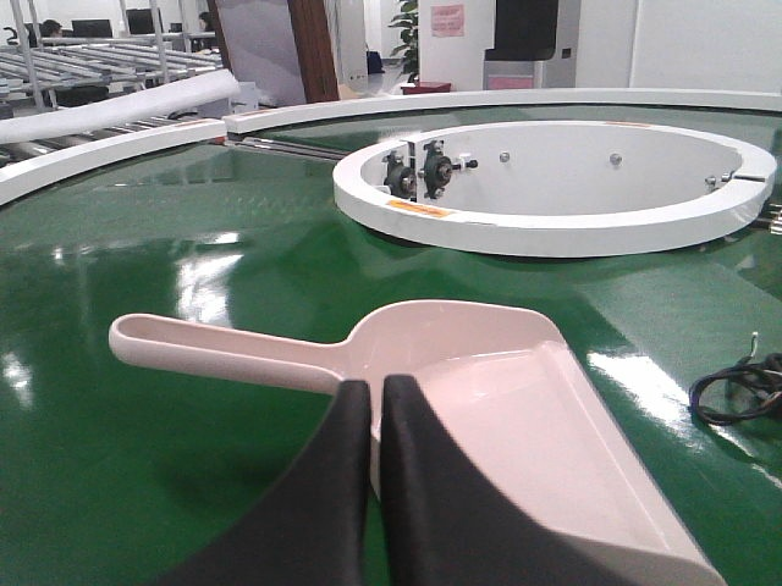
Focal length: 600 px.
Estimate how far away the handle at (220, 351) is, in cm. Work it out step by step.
Real size ≈ 12.5 cm
Edge pixels: (108, 335), (344, 370)
Apparent size = √((344 − 108)² + (370 − 335)²) = 239 px
Distance from the camera = focal length × real size ÷ apparent size = 600 × 12.5 ÷ 239 = 31.4 cm
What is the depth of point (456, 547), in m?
0.069
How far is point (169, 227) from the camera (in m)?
0.778
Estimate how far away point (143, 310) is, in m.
0.555
